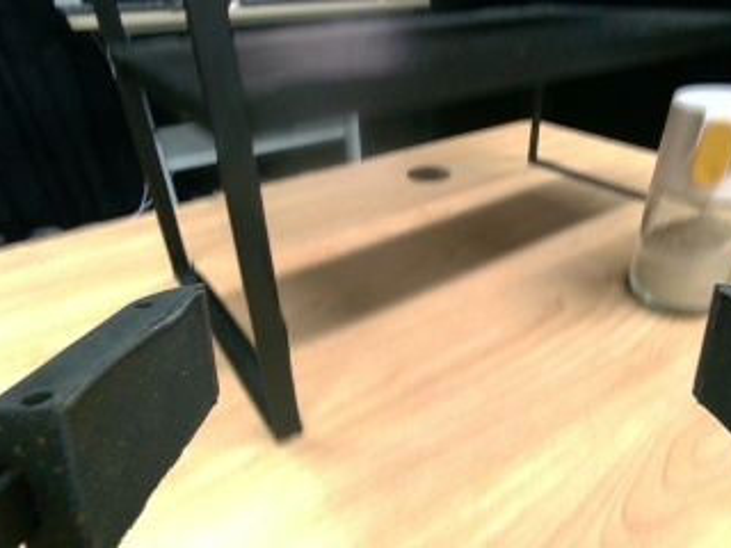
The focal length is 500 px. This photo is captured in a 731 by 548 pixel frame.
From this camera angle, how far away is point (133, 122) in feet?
1.071

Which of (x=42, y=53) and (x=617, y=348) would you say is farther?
(x=42, y=53)

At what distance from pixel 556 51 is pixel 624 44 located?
54 mm

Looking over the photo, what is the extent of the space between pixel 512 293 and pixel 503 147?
0.324 meters

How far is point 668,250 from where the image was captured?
0.897 feet

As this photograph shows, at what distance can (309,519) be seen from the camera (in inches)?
8.26

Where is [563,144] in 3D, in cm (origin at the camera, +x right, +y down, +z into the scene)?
(24.1, -15.8, 58.7)

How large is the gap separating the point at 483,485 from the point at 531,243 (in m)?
0.229

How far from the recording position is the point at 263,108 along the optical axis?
0.557ft

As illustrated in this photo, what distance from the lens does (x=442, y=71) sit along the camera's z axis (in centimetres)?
20.2

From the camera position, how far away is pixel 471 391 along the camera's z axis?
0.260m

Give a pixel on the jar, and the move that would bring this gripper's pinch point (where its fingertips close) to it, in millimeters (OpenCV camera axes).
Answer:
(709, 215), offset (164, -39, 137)

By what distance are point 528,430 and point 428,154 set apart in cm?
42.7

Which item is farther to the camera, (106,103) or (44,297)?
(106,103)

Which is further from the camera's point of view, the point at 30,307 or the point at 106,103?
the point at 106,103

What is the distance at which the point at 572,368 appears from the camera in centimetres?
26.6

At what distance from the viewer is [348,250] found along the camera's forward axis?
0.408 m

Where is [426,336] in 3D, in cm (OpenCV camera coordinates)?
(3.8, 3.9, 30.4)
